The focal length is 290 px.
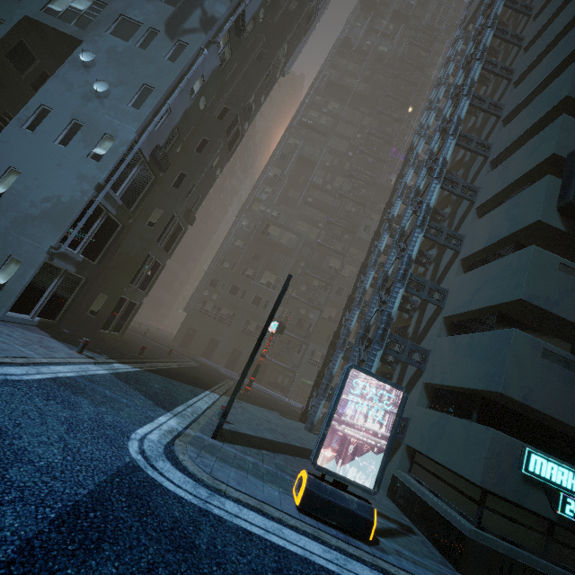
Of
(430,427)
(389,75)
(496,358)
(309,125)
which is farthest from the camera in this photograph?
(389,75)

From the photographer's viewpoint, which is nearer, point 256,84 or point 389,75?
point 256,84

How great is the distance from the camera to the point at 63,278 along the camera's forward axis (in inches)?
477

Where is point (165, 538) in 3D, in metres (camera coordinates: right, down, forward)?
(-1.61, 3.32, 3.80)

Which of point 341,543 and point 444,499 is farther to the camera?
point 444,499

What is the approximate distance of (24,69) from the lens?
46.3 ft

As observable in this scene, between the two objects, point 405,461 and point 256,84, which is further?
point 256,84

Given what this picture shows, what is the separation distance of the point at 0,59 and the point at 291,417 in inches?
950

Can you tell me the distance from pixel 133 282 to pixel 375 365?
45.7 feet

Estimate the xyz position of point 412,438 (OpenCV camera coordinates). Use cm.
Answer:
(478, 578, 1097)

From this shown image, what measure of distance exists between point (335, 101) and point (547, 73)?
3708 cm

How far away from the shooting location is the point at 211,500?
204 inches

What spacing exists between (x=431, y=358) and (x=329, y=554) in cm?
896

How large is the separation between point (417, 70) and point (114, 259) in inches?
2144

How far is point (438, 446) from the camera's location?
373 inches

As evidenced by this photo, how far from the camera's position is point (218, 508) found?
16.5ft

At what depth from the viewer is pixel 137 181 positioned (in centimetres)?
1388

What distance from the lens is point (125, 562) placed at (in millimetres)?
3184

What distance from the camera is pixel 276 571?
4.15m

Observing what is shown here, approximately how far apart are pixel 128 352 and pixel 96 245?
5819mm

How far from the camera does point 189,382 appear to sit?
50.0 ft

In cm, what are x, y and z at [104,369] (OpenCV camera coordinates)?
(-652, 293, 1025)

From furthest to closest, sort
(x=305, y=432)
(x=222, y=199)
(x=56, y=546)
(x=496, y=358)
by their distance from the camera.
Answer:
(x=222, y=199) → (x=305, y=432) → (x=496, y=358) → (x=56, y=546)
